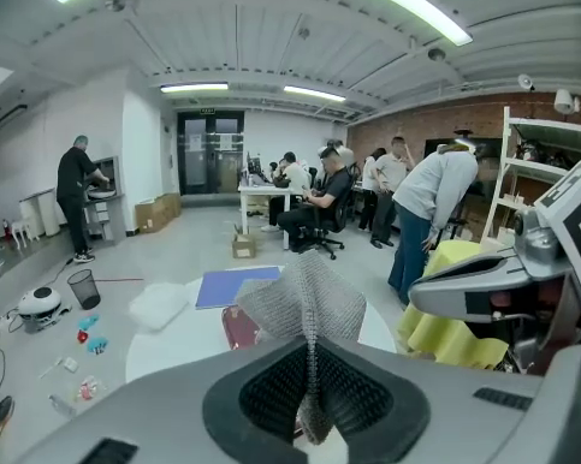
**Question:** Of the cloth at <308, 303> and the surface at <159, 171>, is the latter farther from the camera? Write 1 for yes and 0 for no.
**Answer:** 1

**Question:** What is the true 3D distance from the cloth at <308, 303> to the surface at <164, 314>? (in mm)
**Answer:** Looks like 342 mm.

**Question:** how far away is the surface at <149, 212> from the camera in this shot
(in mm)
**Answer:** Around 2663 mm.

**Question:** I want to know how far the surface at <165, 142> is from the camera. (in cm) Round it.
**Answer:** Somewhere near 367 cm.

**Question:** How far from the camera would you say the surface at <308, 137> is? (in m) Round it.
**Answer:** Estimated at 4.78 m.

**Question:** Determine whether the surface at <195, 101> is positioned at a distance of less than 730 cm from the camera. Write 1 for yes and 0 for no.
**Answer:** 1

